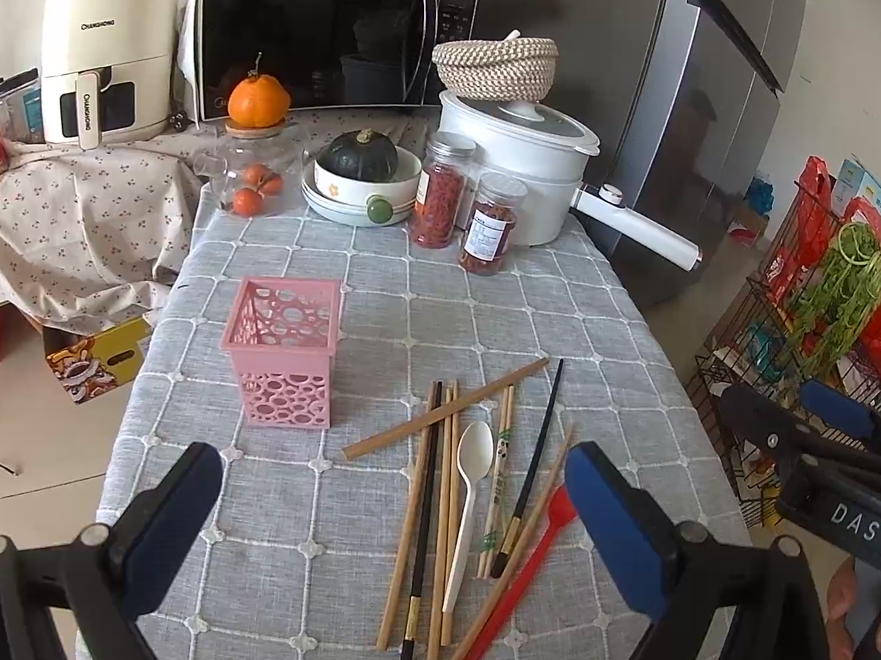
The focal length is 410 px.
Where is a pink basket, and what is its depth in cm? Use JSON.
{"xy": [282, 331], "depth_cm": 33.6}
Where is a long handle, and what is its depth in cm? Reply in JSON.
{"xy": [510, 598], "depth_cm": 23.5}
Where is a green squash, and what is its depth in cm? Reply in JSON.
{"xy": [363, 154], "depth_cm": 50.2}
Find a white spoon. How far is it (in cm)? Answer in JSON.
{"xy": [477, 445], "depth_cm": 32.8}
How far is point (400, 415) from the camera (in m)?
0.349
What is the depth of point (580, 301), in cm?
49.8
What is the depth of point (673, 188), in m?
0.622
